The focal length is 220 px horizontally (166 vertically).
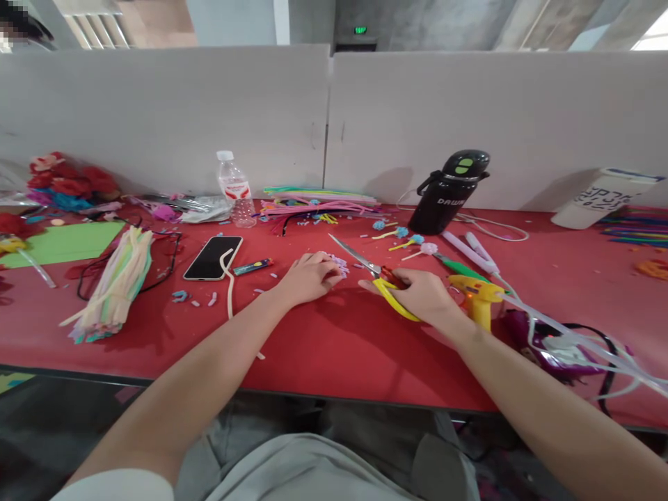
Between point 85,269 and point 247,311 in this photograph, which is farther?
point 85,269

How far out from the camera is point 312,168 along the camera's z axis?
57.9 cm

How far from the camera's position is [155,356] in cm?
26.7

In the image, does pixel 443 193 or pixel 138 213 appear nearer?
pixel 443 193

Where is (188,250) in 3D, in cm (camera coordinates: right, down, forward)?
(-32.8, 0.0, 44.9)

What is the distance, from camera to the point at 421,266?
468mm

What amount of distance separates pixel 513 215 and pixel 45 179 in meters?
1.291

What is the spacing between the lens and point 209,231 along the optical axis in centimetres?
52.1

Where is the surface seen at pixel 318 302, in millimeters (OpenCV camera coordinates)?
(-27, 118, 365)

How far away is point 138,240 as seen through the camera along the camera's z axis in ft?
1.343

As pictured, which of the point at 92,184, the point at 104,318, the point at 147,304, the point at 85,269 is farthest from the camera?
the point at 92,184

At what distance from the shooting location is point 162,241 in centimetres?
46.6

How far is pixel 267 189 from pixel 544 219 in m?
0.800

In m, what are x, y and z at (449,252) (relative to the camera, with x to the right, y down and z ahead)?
(0.257, 0.006, 0.522)

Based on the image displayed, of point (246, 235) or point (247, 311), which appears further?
point (246, 235)

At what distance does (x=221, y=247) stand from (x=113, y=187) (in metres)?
0.479

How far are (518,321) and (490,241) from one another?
28.7cm

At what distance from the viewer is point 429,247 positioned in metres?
0.488

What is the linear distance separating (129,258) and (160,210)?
28.7 centimetres

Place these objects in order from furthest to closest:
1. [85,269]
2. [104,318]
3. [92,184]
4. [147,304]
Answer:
[92,184] > [85,269] > [147,304] > [104,318]

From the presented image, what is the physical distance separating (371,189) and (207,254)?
1.575 feet

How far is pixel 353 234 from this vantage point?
54.6 cm

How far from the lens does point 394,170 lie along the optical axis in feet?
1.893
